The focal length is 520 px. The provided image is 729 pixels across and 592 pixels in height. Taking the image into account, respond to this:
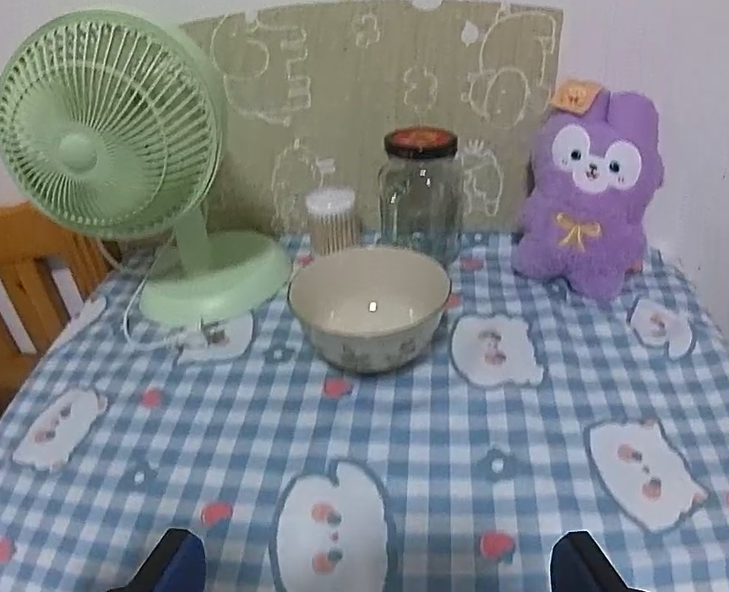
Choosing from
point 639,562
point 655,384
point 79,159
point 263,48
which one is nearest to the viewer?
point 639,562

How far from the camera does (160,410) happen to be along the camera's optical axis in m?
0.402

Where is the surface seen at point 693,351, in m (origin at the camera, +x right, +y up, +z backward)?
(0.303, -0.038, -0.409)

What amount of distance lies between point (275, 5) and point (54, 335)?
59.7 cm

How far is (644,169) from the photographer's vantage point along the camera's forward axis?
17.65 inches

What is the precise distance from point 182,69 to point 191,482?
30.0 cm

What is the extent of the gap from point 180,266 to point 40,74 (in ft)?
0.934

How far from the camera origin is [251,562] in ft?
0.933

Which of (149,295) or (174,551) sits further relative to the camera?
(149,295)

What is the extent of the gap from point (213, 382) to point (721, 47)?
63.9 cm

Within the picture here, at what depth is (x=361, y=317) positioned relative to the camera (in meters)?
0.439

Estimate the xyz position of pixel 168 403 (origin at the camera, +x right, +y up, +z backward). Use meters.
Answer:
(-0.166, -0.085, -0.410)

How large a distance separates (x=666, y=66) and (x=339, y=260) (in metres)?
0.420

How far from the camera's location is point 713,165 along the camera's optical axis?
0.515m

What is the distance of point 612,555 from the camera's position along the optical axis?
0.874ft

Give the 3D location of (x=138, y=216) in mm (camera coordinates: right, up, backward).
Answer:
(-190, 74, -414)

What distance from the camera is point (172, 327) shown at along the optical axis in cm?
50.2

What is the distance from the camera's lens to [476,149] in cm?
56.0

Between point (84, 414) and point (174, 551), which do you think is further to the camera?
point (84, 414)

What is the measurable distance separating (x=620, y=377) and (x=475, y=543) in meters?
0.205

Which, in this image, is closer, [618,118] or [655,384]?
[655,384]

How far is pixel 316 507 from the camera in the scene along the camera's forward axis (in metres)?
0.316

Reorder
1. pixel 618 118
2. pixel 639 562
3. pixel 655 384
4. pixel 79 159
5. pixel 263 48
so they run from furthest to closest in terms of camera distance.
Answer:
pixel 263 48 → pixel 618 118 → pixel 655 384 → pixel 79 159 → pixel 639 562
